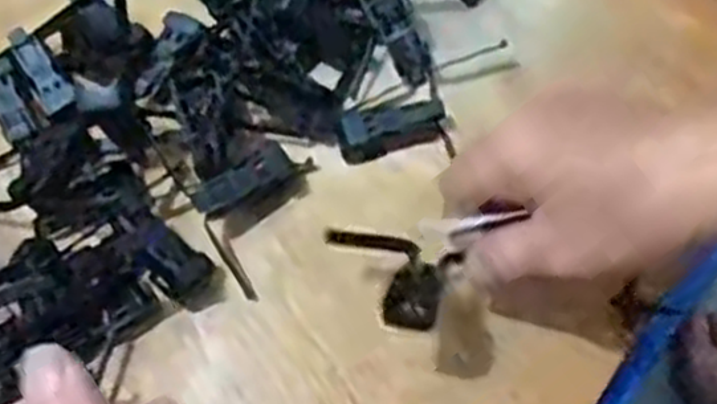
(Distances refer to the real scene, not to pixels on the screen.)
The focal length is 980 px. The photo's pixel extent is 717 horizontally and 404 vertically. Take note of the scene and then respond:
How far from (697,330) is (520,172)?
0.419 metres

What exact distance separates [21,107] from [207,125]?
0.084m

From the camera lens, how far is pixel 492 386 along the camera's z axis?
1.301 feet

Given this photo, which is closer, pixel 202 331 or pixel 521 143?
pixel 521 143

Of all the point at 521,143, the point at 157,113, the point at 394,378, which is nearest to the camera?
the point at 521,143

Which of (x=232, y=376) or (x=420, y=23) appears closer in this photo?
(x=232, y=376)

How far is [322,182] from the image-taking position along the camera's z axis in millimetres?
438

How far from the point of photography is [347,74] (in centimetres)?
45.4

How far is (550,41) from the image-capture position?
46.2cm

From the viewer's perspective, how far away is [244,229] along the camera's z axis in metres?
0.429

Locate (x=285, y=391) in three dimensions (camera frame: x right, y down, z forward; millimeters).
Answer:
(-30, 77, 400)

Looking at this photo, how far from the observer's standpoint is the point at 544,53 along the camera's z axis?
45.9 cm

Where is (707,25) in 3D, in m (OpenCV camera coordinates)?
(0.164, -0.083, 0.456)

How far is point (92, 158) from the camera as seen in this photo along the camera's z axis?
0.423m

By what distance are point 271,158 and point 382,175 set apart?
50 millimetres

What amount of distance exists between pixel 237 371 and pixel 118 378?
49 millimetres

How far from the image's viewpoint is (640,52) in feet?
1.497

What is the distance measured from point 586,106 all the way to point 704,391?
411 millimetres

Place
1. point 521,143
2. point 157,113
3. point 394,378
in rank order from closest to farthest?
1. point 521,143
2. point 394,378
3. point 157,113

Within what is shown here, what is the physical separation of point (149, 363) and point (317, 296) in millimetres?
75

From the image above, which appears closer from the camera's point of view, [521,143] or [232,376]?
[521,143]

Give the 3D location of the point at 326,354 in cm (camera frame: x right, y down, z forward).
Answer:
(-1.3, 6.3, 40.5)

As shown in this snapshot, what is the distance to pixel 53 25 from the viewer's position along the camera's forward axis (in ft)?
1.501
